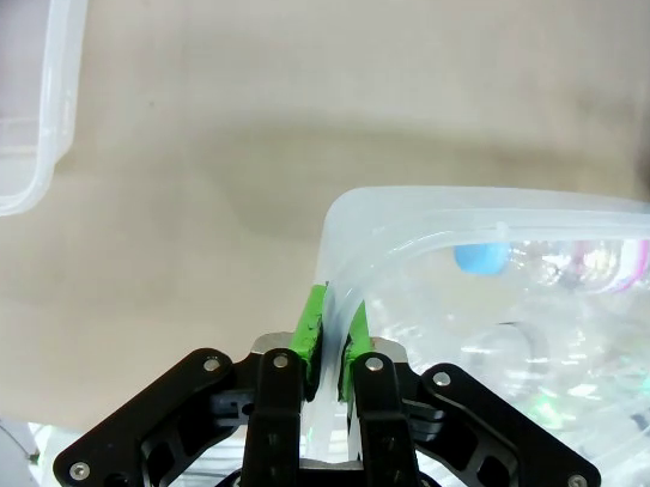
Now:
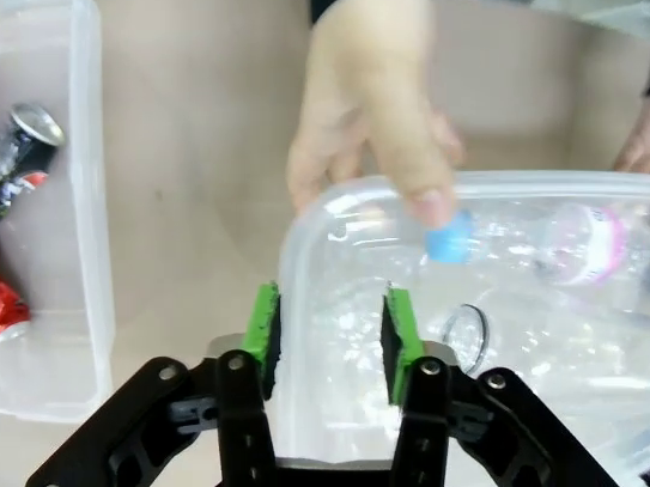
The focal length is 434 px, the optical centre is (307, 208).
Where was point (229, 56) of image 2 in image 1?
out of view
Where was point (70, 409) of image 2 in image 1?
out of view
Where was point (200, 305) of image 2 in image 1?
[170, 114]
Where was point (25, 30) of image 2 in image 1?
out of view
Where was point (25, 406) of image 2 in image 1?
out of view
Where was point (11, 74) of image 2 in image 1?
out of view
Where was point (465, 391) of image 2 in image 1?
on the gripper
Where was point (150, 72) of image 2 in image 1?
out of view
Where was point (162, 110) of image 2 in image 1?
out of view
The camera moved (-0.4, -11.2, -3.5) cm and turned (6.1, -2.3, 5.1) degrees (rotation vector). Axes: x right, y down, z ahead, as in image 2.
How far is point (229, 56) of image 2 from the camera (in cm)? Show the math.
In image 1: out of view, so can't triangulate
Depth by eye ≈ 32.5 cm
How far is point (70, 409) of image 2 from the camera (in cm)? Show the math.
In image 1: out of view, so can't triangulate
Depth by eye ≈ 26.8 cm
